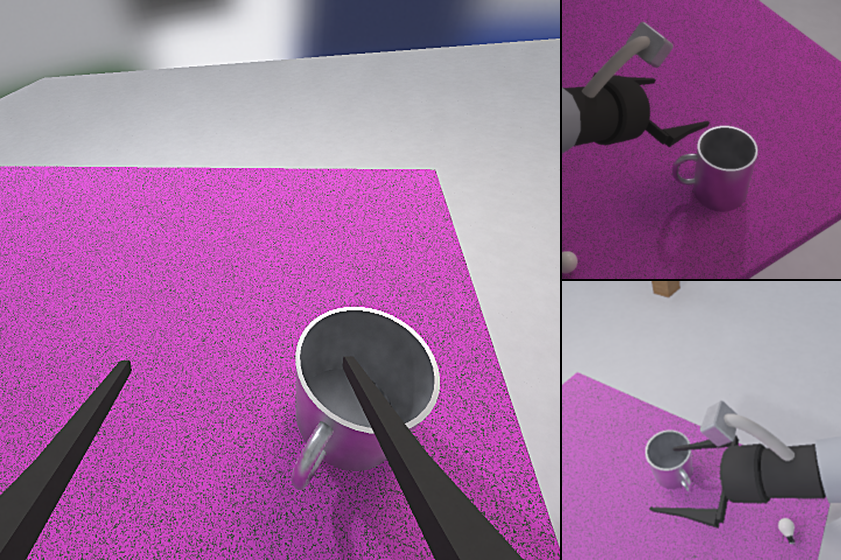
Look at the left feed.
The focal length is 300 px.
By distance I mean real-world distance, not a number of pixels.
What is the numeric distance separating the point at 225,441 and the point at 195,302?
0.17 m

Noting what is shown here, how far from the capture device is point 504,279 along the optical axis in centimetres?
131.8

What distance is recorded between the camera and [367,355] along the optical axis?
28.0 cm

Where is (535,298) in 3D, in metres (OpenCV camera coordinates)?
(0.945, 0.069, 1.252)

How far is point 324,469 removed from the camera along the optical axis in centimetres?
25.6

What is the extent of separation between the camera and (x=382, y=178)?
1.804 ft

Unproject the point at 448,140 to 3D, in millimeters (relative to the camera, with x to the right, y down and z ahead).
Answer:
(1087, -917, 2136)

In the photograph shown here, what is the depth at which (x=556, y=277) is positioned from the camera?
1319 millimetres

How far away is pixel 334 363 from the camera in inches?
11.84

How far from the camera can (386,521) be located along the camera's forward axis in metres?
0.23

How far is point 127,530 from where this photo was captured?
22.6cm

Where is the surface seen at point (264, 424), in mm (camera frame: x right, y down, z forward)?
(-17, 133, 280)

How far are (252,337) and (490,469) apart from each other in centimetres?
23.0

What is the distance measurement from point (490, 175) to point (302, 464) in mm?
2115

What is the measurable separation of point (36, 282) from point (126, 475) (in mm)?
322

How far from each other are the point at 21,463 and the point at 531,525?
1.363ft

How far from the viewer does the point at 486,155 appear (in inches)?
77.82
